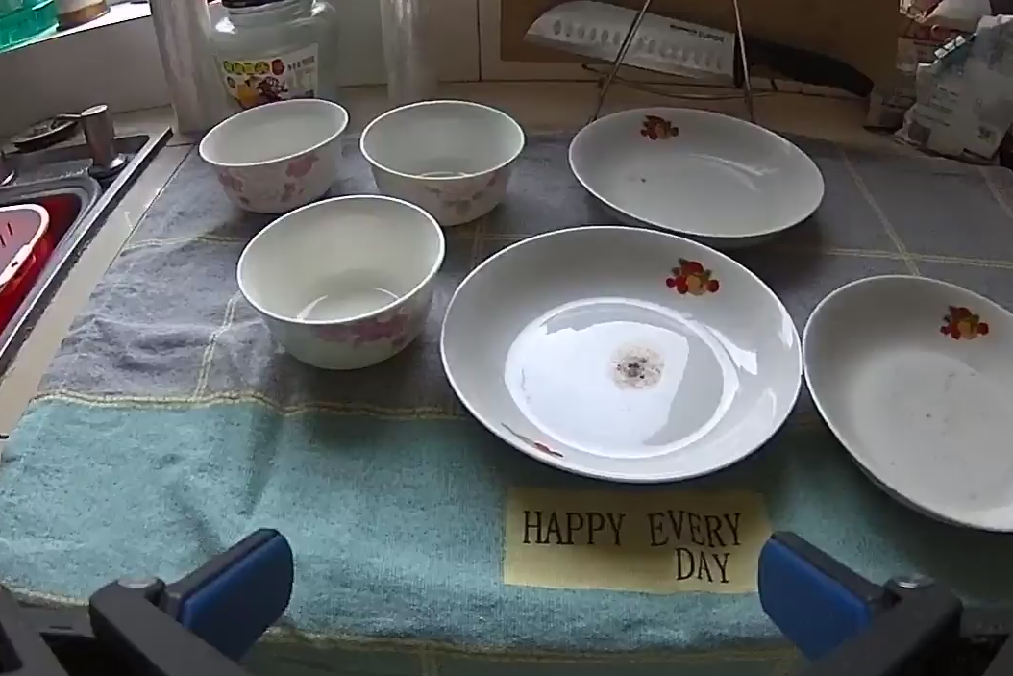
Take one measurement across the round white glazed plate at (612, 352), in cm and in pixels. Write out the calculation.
Real span ≈ 17.5 cm
Edges: (442, 354), (801, 354)
Apparent span = 801 - 442 = 359 px
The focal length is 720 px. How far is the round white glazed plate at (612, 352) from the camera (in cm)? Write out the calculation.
Distance from the camera = focal length * real span / apparent span = 720 * 17.5 / 359 = 35.1 cm
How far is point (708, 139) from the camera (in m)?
0.524
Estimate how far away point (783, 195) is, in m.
0.472
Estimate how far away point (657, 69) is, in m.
0.546
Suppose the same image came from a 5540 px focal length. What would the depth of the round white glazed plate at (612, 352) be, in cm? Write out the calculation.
Distance from the camera = focal length * real span / apparent span = 5540 * 17.5 / 359 = 270.1 cm
